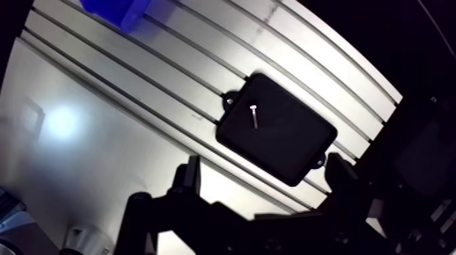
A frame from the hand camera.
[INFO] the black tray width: 15 centimetres
